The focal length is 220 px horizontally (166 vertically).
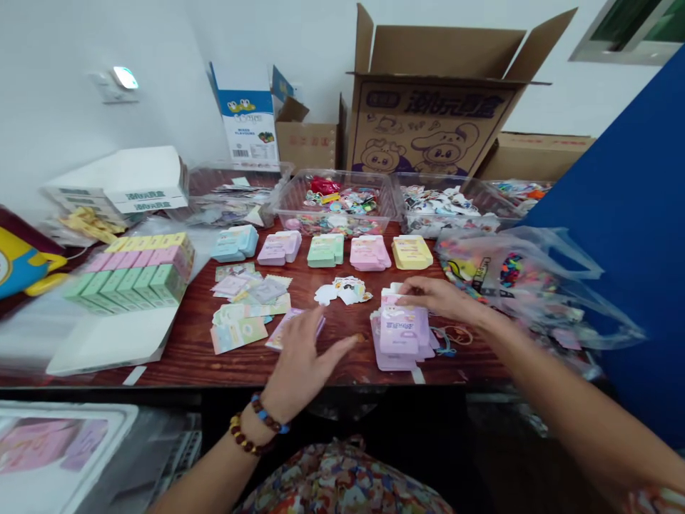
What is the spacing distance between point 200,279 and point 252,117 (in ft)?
3.02

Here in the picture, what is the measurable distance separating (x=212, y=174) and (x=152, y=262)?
0.63 metres

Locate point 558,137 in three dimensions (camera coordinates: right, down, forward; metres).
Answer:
(0.864, -0.637, 0.895)

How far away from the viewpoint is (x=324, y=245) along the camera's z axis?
23.10 inches

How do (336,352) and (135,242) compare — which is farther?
(135,242)

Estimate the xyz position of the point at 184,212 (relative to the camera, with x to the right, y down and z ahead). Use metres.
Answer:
(-0.481, -0.180, 0.671)

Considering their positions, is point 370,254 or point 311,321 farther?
point 370,254

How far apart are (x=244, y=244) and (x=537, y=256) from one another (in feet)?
2.08

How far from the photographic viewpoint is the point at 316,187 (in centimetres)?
89.6

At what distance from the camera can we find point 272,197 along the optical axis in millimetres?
645

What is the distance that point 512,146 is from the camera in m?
0.90

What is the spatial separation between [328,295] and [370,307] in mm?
99

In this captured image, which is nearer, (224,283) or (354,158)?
(224,283)

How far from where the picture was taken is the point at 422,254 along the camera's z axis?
23.03 inches

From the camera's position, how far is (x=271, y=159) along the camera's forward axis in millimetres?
1022

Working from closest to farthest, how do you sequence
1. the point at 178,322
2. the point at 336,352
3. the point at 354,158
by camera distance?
the point at 336,352 < the point at 178,322 < the point at 354,158

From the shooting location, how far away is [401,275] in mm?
575

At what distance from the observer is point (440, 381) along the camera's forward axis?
14.59 inches

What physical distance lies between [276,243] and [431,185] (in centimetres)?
78.6

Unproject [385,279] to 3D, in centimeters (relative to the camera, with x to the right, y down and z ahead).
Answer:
(10.7, 7.5, 55.7)

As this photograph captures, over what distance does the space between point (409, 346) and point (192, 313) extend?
42.5 centimetres

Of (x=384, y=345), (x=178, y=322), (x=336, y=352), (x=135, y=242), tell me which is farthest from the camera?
(x=135, y=242)

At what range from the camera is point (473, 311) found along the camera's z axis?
30.6 cm
